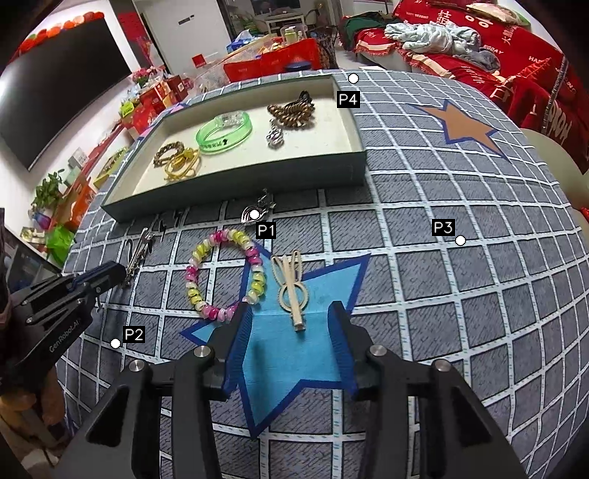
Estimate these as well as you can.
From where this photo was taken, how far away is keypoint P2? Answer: That's 14.9 cm.
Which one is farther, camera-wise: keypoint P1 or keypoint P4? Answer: The farther one is keypoint P4.
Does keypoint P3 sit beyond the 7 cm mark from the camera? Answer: yes
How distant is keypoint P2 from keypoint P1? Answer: Estimated: 17.5 cm.
